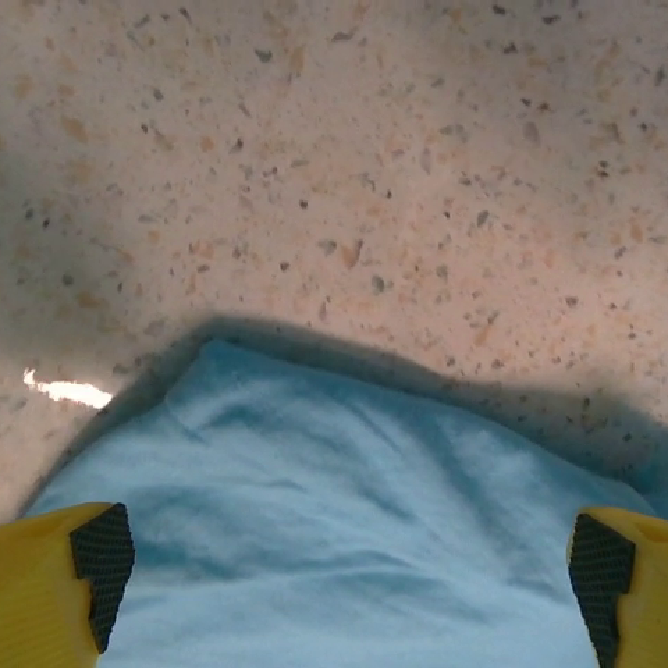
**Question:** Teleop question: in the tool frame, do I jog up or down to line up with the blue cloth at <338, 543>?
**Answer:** Move the gripper down.

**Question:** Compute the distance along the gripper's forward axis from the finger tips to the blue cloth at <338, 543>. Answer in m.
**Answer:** It's 0.030 m.

